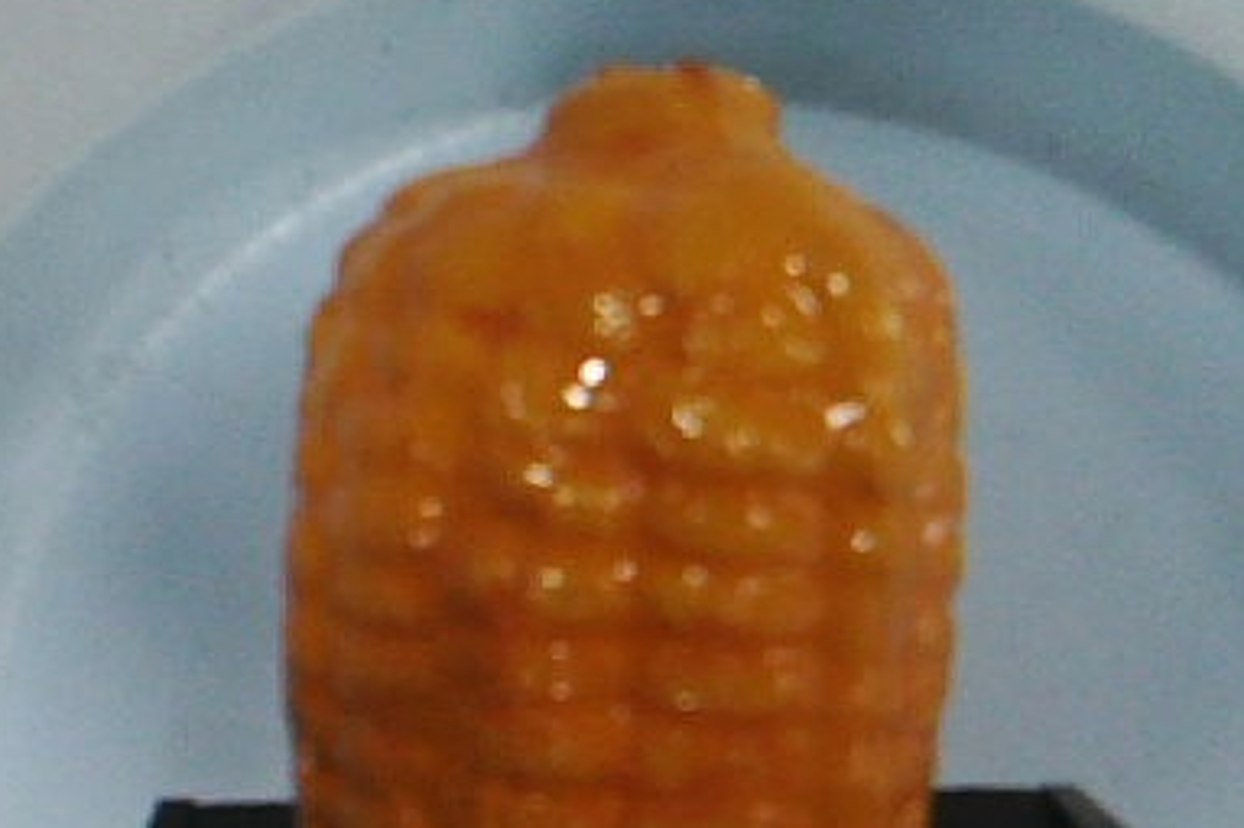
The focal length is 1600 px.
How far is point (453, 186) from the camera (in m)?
0.091
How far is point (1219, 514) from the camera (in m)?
0.161
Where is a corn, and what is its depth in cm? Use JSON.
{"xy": [628, 514], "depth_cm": 8.4}
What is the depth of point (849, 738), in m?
0.088
